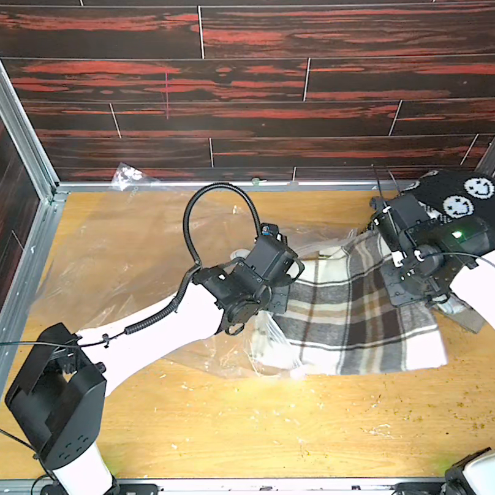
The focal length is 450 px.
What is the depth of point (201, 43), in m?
0.921
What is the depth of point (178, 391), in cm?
88.7
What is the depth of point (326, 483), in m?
0.786
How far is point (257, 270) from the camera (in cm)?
64.2
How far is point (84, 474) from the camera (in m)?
0.581
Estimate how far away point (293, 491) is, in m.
0.786
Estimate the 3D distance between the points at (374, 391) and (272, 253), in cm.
43.2
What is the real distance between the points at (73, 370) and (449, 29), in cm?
92.5
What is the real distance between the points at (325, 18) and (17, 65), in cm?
66.3
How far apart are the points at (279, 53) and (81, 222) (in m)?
0.636
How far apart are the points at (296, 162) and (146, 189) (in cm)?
41.3
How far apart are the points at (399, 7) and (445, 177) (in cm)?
41.5
